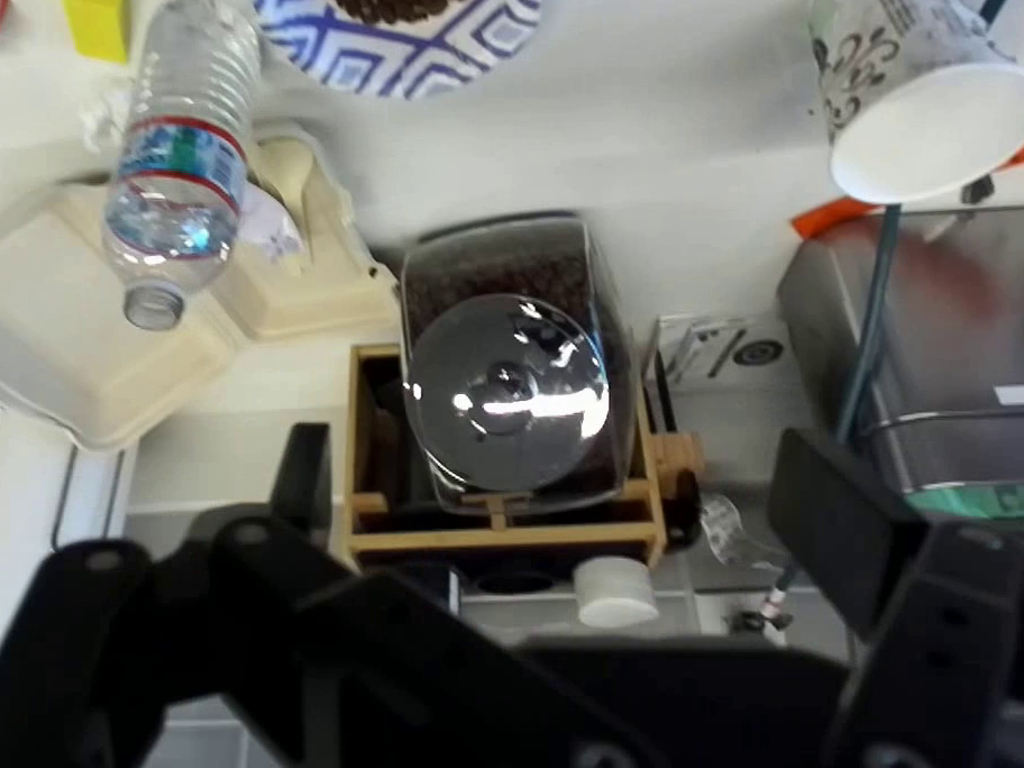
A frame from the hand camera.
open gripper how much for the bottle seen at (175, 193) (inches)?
2.3 in
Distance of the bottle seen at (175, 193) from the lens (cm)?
37.4 cm
